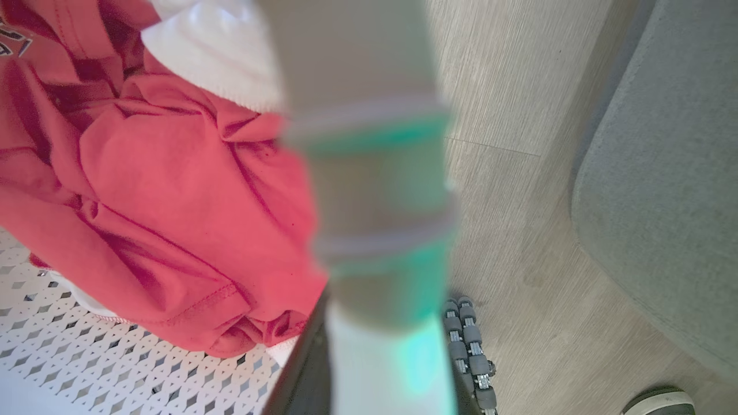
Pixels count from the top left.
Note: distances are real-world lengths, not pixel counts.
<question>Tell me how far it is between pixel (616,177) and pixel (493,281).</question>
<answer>Straight line: 253 mm.</answer>
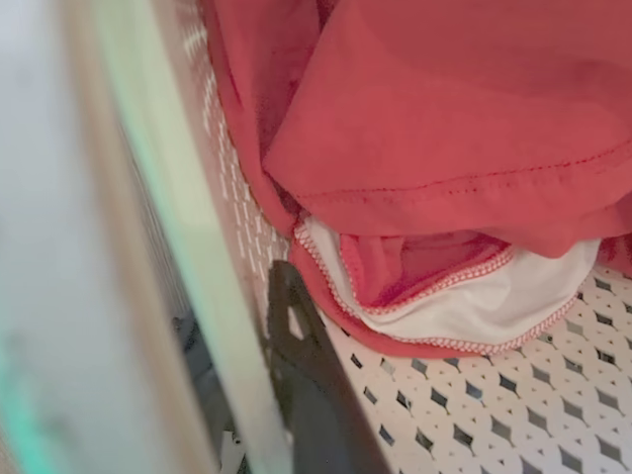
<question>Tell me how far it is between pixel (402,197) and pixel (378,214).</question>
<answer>Straight line: 8 mm.</answer>
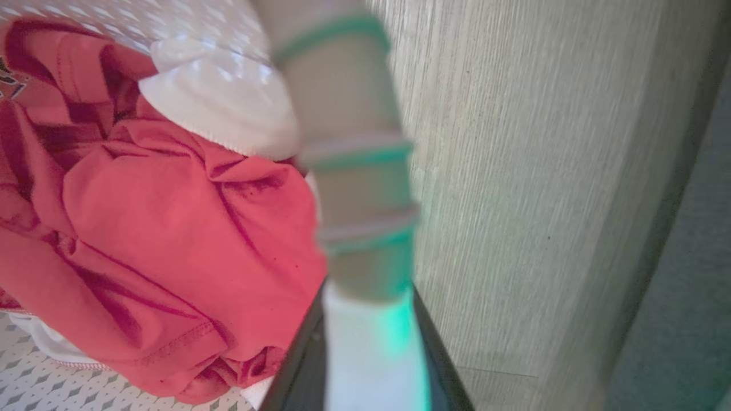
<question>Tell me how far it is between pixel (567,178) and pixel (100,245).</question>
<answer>Straight line: 278 mm.</answer>
